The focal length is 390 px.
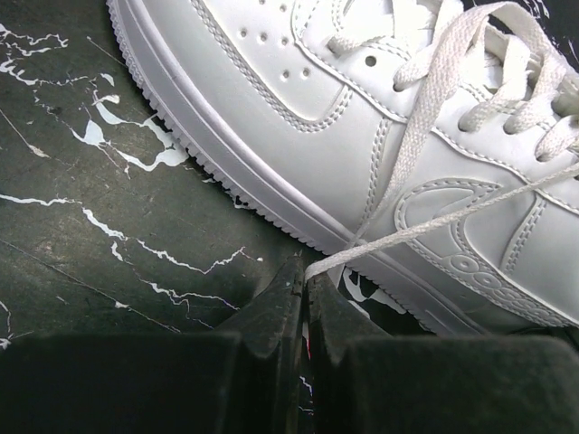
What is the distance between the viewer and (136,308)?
0.150 metres

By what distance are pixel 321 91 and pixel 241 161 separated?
0.040m

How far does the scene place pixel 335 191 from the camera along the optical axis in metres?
0.148

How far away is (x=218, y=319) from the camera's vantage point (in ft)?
0.535

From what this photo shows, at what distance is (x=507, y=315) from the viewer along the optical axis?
156 mm

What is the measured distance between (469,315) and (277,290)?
4.17 inches

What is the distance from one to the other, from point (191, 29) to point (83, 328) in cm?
11.1

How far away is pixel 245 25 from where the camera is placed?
0.132 metres

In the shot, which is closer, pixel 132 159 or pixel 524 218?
pixel 524 218

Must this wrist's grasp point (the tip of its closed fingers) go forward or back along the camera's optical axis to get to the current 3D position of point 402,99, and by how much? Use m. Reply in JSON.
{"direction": "back", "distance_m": 0.019}

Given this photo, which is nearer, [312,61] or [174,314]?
[312,61]

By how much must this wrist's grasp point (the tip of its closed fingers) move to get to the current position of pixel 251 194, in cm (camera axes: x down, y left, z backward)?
(-2.8, 2.2, -1.5)

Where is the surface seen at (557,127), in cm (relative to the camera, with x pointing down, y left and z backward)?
(-2.9, -8.8, -12.2)

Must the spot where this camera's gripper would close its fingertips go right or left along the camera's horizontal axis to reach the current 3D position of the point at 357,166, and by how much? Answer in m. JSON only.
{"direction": "right", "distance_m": 0.019}

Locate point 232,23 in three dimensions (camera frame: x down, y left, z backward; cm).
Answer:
(-6.5, 1.9, -13.2)

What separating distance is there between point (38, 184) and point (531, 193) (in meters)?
0.171

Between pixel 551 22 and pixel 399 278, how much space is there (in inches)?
12.60

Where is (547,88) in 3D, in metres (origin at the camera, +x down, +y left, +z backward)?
(-0.043, -0.085, -0.124)

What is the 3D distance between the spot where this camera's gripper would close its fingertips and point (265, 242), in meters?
0.035

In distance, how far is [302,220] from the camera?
6.41 inches

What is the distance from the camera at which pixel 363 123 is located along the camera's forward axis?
0.135 metres

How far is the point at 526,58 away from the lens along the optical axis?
12.9 cm

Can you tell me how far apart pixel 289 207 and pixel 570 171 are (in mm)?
99

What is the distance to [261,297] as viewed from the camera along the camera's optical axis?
0.341 ft
